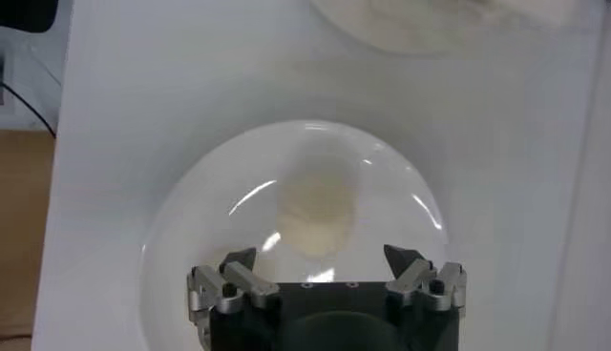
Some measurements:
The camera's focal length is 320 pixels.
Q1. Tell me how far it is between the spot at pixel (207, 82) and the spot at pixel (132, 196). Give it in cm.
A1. 12.7 cm

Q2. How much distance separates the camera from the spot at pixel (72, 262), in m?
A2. 0.279 m

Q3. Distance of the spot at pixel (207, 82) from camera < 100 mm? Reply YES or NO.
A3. NO

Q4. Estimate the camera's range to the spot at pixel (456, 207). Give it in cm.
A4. 36.5 cm

